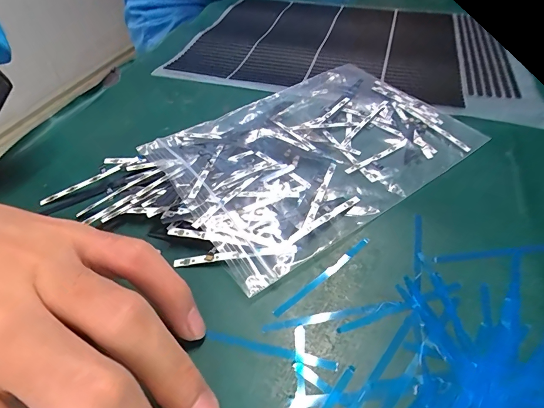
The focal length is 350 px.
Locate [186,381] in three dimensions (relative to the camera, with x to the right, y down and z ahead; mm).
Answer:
(-28, 59, 115)

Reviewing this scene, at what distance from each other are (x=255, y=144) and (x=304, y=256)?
8.7 cm

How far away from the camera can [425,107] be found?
9.91 inches

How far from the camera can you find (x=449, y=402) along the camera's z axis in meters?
0.12

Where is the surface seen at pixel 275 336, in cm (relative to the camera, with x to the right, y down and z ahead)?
(0.2, 5.5, 14.3)

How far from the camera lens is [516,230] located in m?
0.18

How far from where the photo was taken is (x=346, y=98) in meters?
0.26

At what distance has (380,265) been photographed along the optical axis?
16.6 centimetres

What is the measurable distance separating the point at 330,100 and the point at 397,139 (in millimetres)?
63

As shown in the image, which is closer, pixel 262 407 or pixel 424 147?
pixel 262 407

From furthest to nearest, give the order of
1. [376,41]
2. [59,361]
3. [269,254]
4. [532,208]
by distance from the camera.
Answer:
[376,41], [532,208], [269,254], [59,361]

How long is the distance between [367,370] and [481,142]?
17.8cm

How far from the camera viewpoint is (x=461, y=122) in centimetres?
24.8

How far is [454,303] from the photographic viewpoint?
0.497ft

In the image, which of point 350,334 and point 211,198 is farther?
point 211,198

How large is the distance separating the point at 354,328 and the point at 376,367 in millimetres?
16

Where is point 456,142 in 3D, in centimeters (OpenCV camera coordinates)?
(12.2, -4.1, 22.9)

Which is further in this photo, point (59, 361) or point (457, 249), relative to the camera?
point (457, 249)

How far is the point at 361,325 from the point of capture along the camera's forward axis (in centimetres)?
14.5

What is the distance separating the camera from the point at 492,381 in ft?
0.42

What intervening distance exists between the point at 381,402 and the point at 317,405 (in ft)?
0.08

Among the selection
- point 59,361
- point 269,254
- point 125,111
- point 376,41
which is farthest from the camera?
point 376,41

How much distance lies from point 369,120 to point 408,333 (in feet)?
0.50
